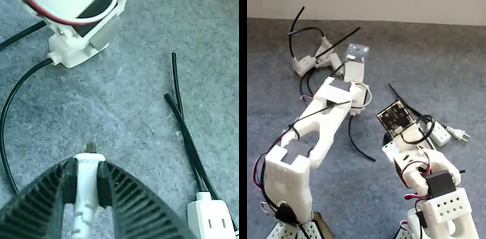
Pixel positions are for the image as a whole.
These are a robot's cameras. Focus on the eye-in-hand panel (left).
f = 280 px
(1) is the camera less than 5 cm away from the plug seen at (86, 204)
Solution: no
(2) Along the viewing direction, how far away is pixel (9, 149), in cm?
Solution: ~20.7 cm
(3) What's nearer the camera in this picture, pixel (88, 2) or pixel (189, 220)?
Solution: pixel (88, 2)
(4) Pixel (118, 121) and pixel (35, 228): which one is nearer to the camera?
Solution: pixel (35, 228)
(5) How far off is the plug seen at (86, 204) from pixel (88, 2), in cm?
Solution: ~10.3 cm
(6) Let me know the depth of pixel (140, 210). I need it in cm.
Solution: ~9.4 cm
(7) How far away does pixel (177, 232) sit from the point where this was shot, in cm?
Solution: ~8.4 cm
